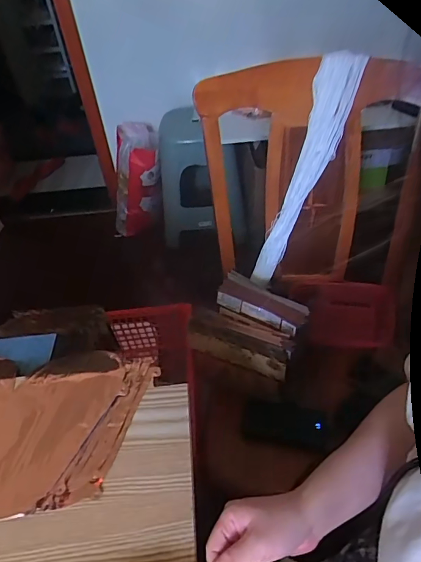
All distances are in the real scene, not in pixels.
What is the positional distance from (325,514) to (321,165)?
0.698 m

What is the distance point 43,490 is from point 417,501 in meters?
0.355

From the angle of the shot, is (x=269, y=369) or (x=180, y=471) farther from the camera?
(x=269, y=369)

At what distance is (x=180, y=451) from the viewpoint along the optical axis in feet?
1.533

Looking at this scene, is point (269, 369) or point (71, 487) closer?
point (71, 487)

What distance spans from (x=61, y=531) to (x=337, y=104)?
2.775 feet

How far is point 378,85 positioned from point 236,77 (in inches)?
10.98

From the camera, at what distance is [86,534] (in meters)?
0.415

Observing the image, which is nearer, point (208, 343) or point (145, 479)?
point (145, 479)

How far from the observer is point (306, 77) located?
86.4 centimetres

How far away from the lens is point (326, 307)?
3.477 feet

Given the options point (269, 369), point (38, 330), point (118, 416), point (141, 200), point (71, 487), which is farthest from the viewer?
point (141, 200)

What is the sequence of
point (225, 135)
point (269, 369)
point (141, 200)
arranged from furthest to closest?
point (141, 200) > point (225, 135) > point (269, 369)

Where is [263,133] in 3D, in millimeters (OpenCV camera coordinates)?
(222, -621, 1804)

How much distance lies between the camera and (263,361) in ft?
2.616

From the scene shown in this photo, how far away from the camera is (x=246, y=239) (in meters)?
2.110

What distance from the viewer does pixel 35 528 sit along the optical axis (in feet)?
1.382

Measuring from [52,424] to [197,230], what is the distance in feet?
5.912

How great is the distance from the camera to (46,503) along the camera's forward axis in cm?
43.6

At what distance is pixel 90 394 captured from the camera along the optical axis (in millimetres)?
532

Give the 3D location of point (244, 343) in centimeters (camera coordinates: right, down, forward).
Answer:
(6.4, 11.8, 80.5)

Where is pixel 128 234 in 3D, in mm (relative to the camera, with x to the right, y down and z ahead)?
(-450, -253, 2348)

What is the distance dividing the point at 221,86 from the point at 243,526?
743mm
